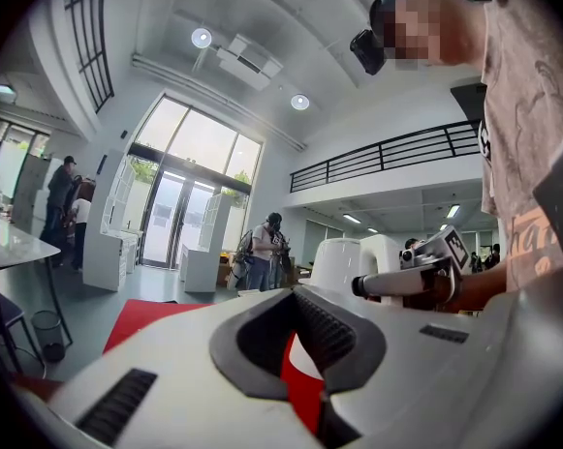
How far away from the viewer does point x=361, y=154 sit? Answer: Around 2.85 metres.
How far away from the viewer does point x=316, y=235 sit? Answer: Around 5.42 metres.
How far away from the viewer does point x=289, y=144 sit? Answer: Around 4.34 metres.
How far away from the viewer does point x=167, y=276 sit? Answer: Around 2.16 metres.
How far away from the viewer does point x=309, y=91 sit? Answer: Around 3.01 metres.
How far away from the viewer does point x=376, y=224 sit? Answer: Around 4.93 metres.
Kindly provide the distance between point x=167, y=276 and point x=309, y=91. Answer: It's about 5.34 metres.
